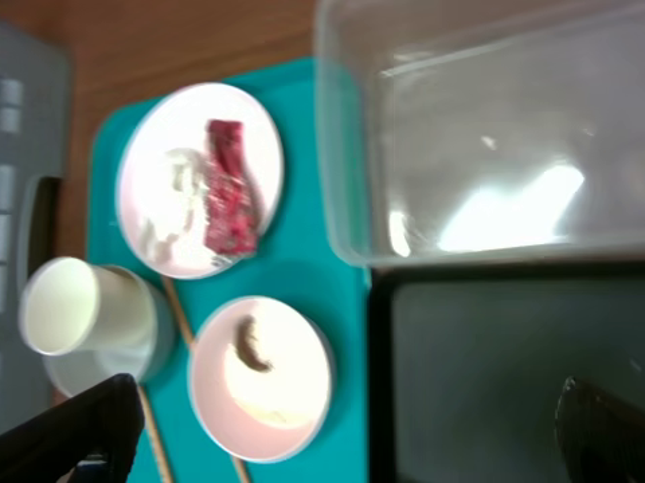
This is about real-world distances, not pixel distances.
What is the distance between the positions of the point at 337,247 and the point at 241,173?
17.0 centimetres

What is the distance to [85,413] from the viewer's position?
0.078 metres

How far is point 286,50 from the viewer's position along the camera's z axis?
417mm

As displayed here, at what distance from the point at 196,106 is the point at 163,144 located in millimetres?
54

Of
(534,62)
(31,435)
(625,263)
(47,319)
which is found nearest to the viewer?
(31,435)

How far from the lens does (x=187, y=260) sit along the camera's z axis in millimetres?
415

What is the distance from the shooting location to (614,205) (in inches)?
11.25

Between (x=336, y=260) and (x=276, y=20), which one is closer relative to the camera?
(x=336, y=260)

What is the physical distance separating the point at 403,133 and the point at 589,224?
0.154 meters

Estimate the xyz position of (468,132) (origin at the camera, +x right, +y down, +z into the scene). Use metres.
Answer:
(0.114, -0.085, 0.333)

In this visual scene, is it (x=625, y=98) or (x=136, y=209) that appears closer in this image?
(x=625, y=98)

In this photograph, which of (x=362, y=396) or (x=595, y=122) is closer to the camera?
(x=595, y=122)

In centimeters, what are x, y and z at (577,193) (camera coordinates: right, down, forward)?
(18.0, -3.4, 29.6)

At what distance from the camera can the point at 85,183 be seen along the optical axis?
50.3 centimetres

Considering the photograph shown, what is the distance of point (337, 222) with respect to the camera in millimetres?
263

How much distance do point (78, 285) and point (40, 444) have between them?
0.326 meters

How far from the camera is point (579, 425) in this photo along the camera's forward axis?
83mm

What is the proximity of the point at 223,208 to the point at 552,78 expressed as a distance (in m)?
0.283

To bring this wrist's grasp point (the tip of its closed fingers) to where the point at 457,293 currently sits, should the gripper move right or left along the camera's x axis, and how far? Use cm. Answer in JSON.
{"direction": "right", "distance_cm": 9.7}

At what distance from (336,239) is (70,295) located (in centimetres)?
23.5

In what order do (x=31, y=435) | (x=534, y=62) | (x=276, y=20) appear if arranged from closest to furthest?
(x=31, y=435) < (x=534, y=62) < (x=276, y=20)

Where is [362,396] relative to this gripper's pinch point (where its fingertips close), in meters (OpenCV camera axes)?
(0.027, 0.088, 0.248)

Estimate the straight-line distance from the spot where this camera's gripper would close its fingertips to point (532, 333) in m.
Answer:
0.249

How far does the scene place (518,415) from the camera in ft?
0.965

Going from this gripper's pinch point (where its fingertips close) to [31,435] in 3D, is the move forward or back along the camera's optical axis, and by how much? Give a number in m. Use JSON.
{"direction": "back", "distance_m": 0.026}

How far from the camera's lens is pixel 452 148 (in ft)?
1.103

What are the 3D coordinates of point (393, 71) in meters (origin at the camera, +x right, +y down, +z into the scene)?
(0.060, -0.143, 0.362)
